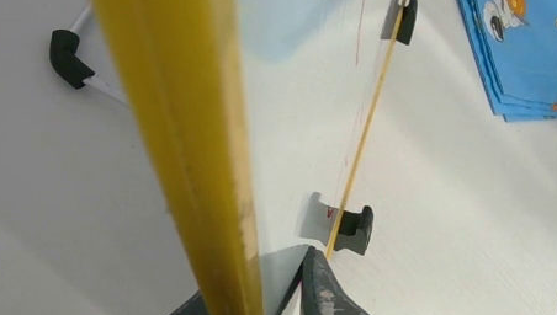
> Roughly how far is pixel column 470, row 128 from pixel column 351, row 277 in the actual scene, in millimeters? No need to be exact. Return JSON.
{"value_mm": 172}
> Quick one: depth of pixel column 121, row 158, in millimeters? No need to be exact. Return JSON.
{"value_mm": 229}
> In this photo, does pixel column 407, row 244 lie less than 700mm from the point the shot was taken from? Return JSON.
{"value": true}
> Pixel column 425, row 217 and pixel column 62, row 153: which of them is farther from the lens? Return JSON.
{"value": "pixel column 425, row 217"}
